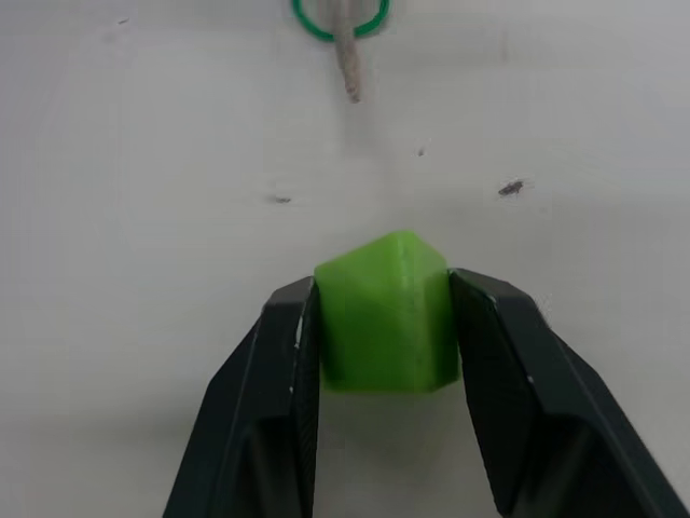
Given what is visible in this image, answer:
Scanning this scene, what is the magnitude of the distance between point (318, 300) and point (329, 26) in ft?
0.270

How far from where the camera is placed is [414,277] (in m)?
0.082

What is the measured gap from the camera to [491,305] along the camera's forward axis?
0.072m

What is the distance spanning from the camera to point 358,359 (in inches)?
3.34

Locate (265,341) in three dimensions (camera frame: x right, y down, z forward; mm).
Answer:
(-13, 14, 68)

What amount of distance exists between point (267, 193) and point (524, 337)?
7.7 cm

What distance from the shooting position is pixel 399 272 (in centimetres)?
8.1

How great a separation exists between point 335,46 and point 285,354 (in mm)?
95

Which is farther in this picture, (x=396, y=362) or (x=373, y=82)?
(x=373, y=82)

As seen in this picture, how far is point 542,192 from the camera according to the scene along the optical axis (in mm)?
112

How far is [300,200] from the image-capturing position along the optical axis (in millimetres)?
114

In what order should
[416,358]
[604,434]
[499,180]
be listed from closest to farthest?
[604,434] → [416,358] → [499,180]

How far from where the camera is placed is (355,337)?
0.280ft

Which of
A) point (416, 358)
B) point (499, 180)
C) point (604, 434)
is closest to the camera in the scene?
point (604, 434)

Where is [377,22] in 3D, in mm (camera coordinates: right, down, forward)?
(10, -68, 122)

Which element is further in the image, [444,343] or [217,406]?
[444,343]

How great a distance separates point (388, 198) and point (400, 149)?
0.59 inches

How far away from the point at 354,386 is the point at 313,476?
0.060 ft

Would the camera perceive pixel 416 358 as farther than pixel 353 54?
No

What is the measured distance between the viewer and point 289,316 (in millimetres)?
73

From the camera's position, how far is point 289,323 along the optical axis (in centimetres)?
7.1

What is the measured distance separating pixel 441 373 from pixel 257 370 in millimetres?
37

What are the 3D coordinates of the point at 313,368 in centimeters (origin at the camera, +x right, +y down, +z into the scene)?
(-0.6, 2.1, 8.0)
